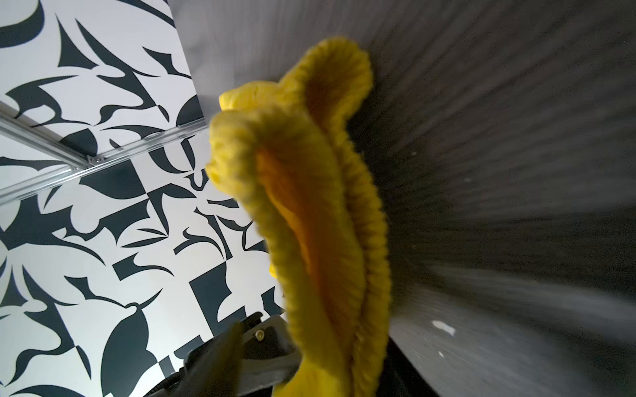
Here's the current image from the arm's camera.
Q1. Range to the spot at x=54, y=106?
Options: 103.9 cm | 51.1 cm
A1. 51.1 cm

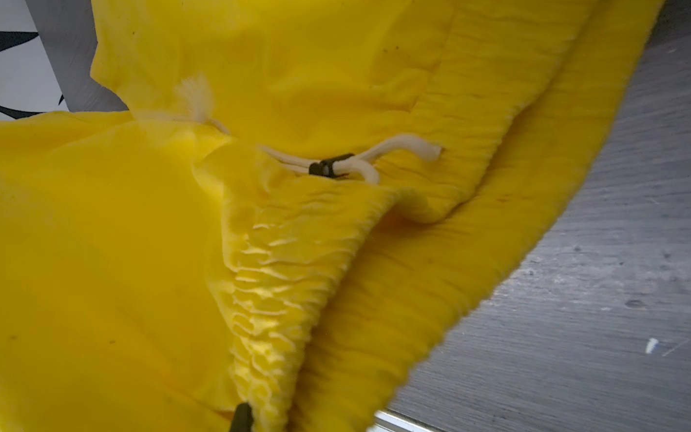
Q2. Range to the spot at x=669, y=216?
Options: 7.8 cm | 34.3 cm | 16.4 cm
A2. 16.4 cm

